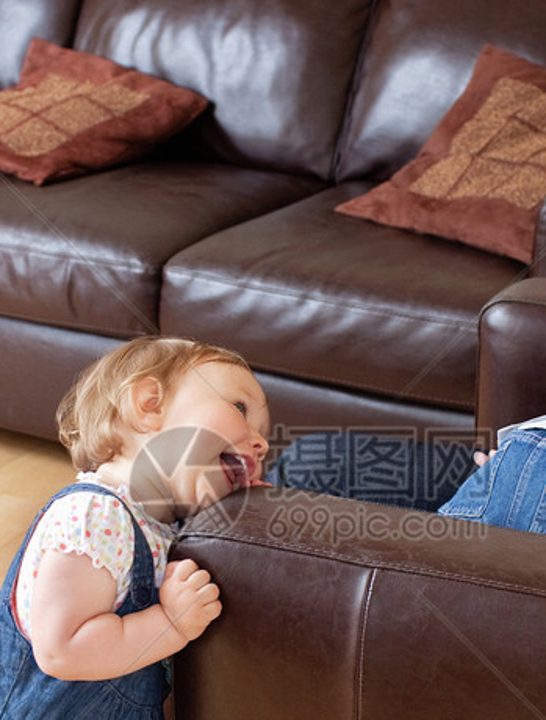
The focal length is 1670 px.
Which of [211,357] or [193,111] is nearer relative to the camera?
[211,357]

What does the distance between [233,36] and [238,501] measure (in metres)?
2.18

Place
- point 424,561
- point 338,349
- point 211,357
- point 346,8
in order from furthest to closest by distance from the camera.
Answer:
1. point 346,8
2. point 338,349
3. point 211,357
4. point 424,561

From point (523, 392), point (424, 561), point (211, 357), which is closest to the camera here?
point (424, 561)

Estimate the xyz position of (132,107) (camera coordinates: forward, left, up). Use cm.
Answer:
(340, 28, 50)

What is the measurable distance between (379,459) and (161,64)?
5.00 ft

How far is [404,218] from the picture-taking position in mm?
3002

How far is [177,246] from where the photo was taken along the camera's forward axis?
118 inches

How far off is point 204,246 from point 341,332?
339 millimetres

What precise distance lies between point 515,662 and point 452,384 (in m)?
1.42

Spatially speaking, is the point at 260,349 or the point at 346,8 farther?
the point at 346,8

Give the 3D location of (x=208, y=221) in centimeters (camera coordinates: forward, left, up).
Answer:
(311, 12, 25)

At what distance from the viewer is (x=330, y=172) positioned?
11.2 feet

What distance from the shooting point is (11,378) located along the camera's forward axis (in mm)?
3118

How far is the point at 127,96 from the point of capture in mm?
3425

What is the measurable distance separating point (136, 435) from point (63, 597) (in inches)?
7.9

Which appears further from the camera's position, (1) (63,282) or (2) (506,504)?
(1) (63,282)

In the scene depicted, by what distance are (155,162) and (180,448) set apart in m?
1.96

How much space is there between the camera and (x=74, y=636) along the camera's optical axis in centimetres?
147

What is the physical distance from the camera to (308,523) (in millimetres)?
1411

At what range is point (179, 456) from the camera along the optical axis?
5.12 feet

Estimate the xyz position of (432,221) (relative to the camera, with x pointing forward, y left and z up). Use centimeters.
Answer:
(296, -28, 24)

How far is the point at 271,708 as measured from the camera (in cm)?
142
